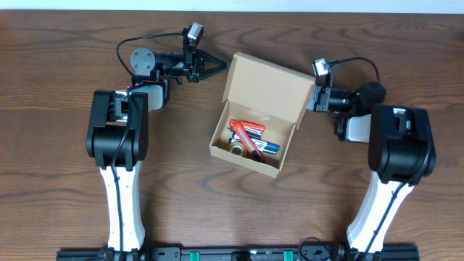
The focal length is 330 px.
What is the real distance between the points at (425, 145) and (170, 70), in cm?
55.9
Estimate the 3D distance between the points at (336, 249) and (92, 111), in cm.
57.8
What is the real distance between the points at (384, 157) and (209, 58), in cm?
45.9
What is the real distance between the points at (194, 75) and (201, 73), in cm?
1.8
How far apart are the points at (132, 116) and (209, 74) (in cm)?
28.1
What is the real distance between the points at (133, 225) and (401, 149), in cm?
51.6
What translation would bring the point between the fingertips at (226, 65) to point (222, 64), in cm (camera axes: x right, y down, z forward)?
-1.1, -0.2, -0.6
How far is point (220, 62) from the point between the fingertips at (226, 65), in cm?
1.7
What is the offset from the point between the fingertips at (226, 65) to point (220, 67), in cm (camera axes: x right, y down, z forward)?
-1.4, 0.7, -0.8
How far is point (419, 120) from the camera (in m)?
0.579
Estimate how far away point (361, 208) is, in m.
0.666
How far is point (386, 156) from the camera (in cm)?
54.7
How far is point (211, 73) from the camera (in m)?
0.813
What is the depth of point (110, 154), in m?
0.581
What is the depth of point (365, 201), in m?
0.647
